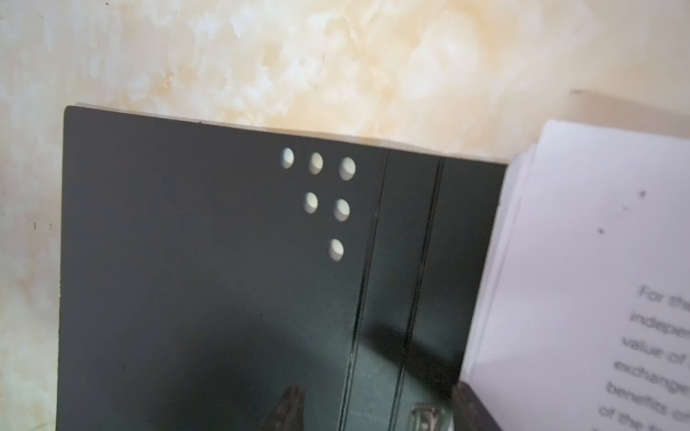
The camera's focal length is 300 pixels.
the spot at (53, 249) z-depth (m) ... 0.247
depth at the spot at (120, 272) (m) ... 0.199
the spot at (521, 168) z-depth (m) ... 0.086
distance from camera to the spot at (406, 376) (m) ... 0.106
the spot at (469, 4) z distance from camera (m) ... 0.096
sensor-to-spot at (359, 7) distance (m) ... 0.116
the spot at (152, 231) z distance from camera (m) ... 0.182
